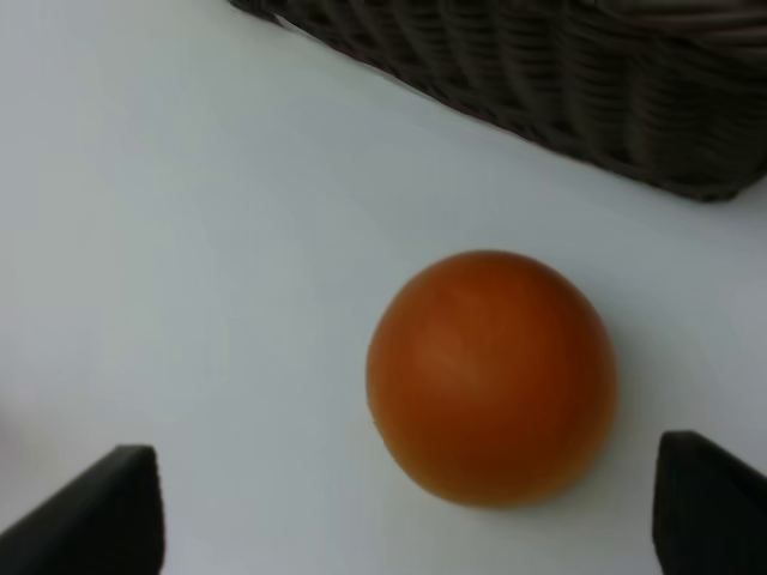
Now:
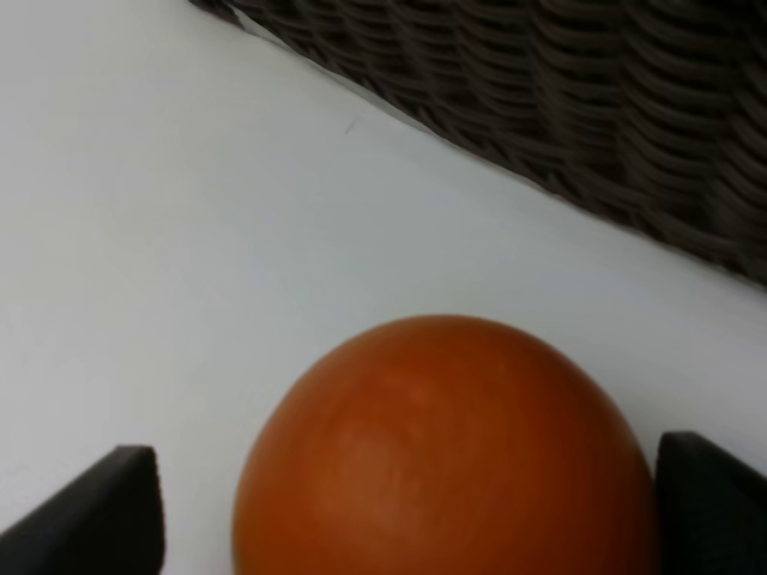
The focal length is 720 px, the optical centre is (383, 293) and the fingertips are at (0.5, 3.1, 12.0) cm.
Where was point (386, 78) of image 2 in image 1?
[401, 66]
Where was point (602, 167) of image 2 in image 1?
[559, 124]
